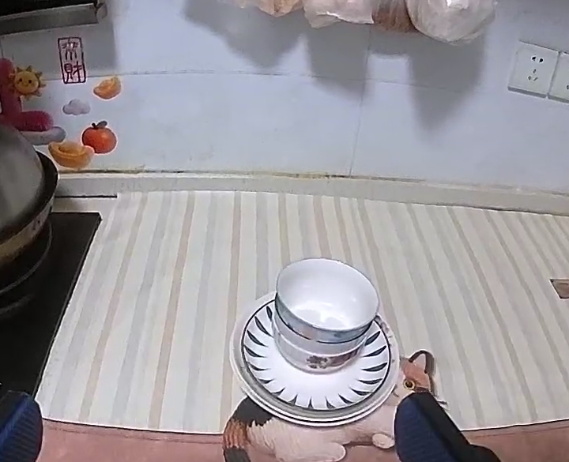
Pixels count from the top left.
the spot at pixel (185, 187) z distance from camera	83.8 centimetres
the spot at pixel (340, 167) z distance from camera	84.9 centimetres
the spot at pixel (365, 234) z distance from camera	80.1 centimetres
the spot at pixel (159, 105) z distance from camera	74.9 centimetres
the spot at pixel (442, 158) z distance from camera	84.3 centimetres
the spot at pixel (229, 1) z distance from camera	58.0 centimetres
